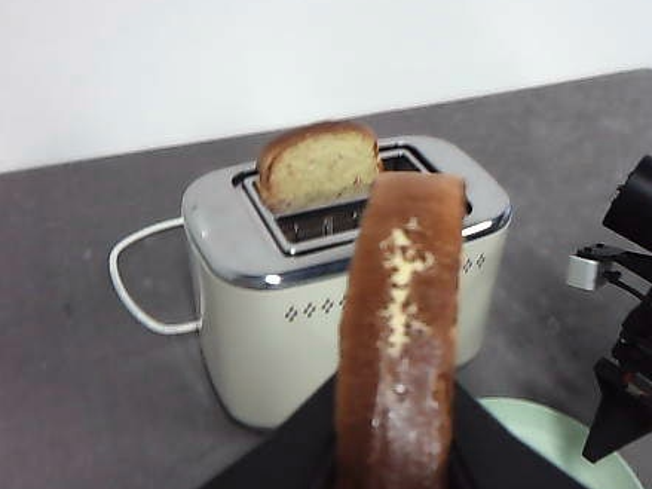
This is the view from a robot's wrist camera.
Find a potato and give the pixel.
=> I can't answer that: there isn't a potato in the photo.
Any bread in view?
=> yes
